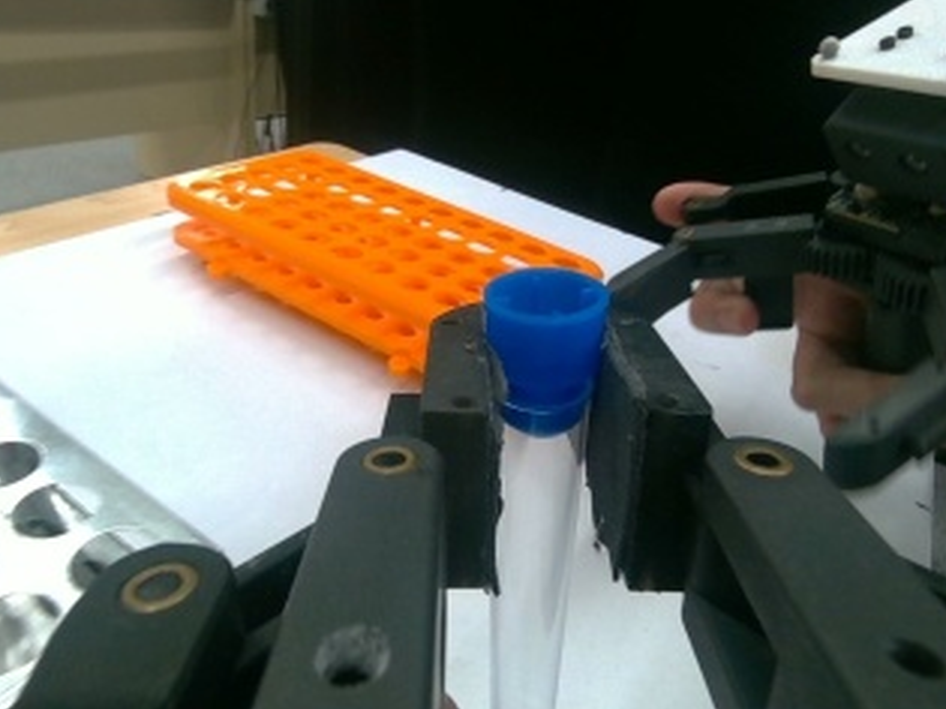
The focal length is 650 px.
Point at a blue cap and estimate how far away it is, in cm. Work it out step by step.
Position in the image: (536, 295)
Endpoints: (546, 268), (546, 434)
Size in pixels = 434 - 268 = 166 px
Real size ≈ 2.7 cm
Distance from the camera = focal length × real size / size in pixels = 650 × 2.7 / 166 = 10.6 cm
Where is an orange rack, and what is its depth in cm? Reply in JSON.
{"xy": [364, 253], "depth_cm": 35.0}
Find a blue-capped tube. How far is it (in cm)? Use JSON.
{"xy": [542, 473], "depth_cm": 10.2}
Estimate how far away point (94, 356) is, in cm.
32.3
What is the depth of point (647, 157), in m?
1.079
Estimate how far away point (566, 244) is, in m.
0.517
